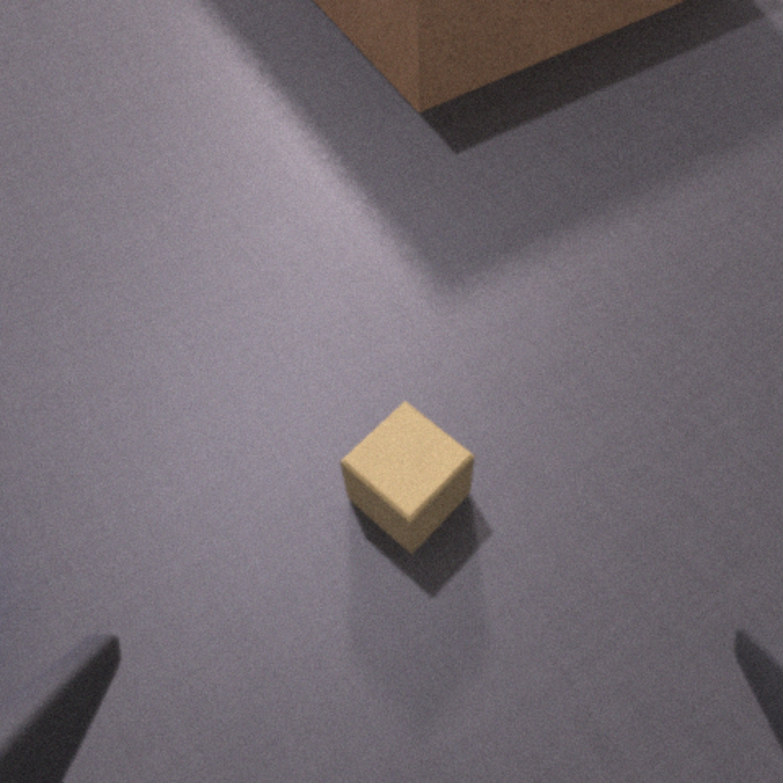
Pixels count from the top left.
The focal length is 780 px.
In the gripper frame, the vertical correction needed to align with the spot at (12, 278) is 1.7 inches up.
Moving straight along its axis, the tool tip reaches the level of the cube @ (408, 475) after 3.1 inches.
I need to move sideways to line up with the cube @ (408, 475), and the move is 0.2 inches to the left.
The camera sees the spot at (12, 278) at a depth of 10.7 inches.
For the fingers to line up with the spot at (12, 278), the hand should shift 5.6 inches to the left.
